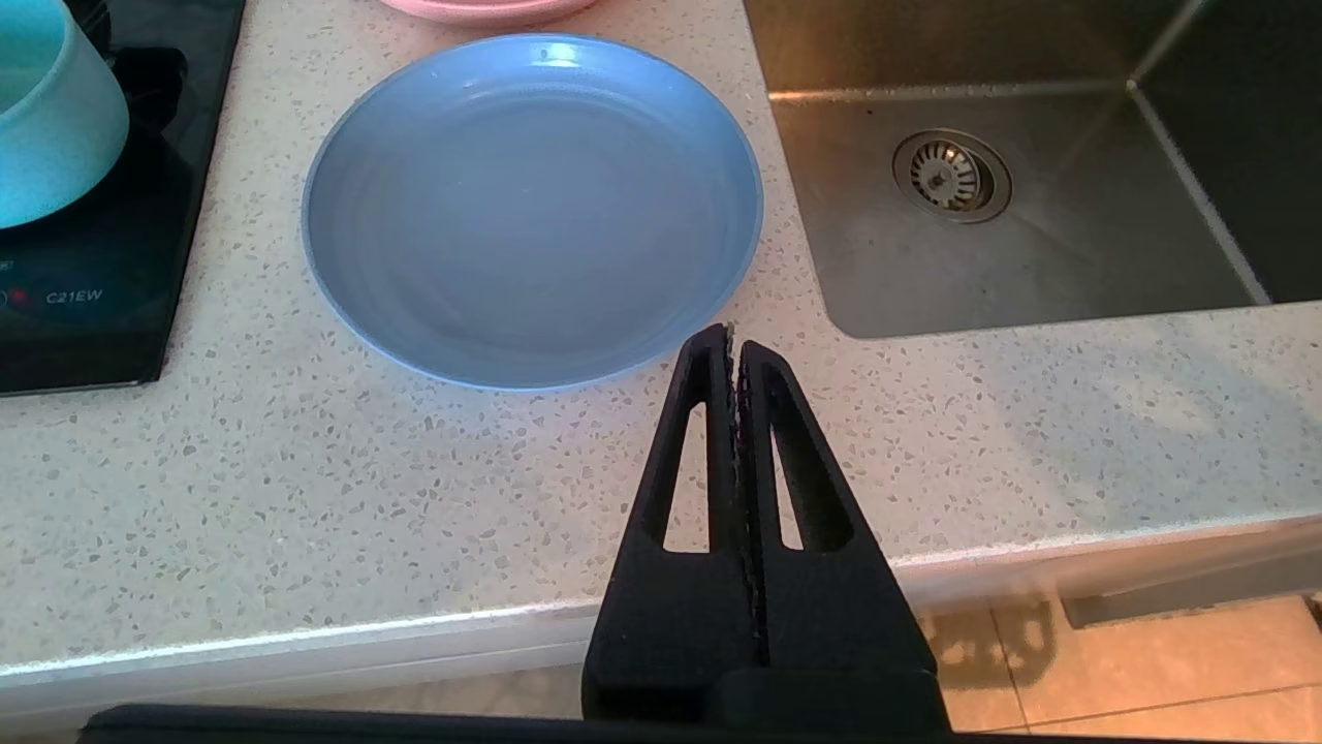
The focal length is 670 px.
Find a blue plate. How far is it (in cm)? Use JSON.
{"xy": [534, 192], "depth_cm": 31.2}
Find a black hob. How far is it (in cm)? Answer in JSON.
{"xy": [94, 261], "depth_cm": 27.3}
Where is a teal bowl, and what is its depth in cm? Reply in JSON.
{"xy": [62, 96], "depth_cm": 26.4}
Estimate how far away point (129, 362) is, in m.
0.255
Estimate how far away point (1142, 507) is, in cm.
26.8
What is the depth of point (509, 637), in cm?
25.8
